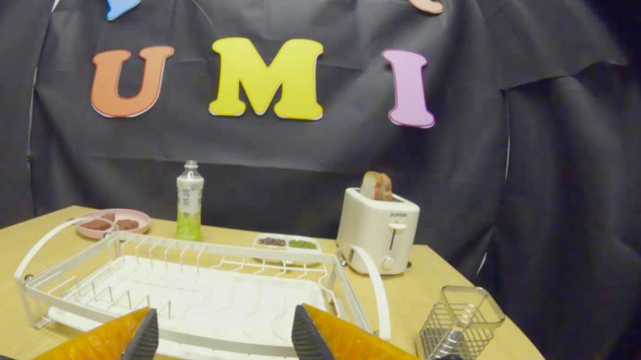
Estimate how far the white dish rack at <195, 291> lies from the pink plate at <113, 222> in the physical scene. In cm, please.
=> 39.7cm
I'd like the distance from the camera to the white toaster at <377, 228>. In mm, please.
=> 564mm
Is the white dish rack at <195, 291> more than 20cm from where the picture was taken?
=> Yes
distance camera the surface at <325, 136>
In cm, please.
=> 89.7cm
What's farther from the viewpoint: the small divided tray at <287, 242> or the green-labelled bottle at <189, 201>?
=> The small divided tray
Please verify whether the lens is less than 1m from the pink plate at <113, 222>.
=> Yes
